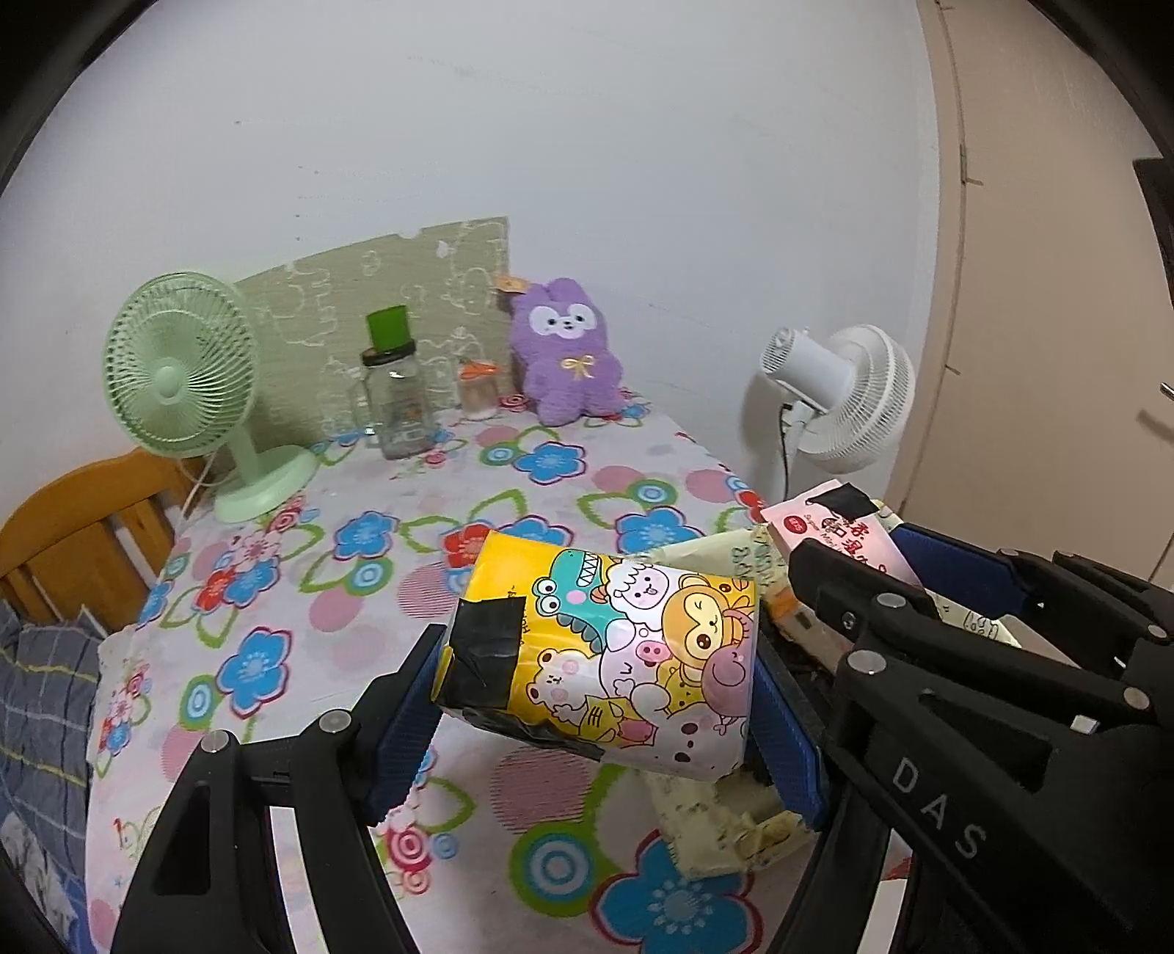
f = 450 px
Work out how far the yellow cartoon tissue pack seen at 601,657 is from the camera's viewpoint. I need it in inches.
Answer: 3.9 in
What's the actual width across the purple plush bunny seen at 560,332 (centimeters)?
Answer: 11.6 cm
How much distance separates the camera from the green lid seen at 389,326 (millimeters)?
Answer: 454 mm
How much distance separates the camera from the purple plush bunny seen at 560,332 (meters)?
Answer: 0.559 m
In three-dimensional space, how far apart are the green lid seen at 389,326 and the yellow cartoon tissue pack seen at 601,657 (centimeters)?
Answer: 49.4 cm
